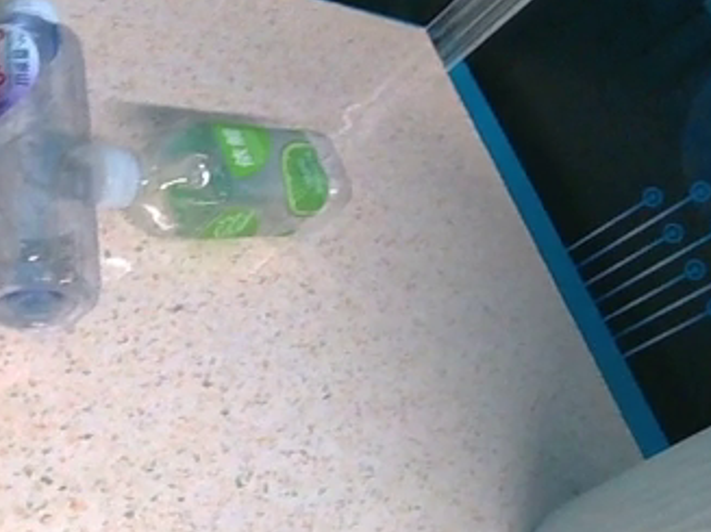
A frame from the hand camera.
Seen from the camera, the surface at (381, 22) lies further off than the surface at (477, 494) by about 240 mm.
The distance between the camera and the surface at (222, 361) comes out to 456 mm.
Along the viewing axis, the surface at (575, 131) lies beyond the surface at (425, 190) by 121 mm.
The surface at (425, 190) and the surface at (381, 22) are 196 mm apart.
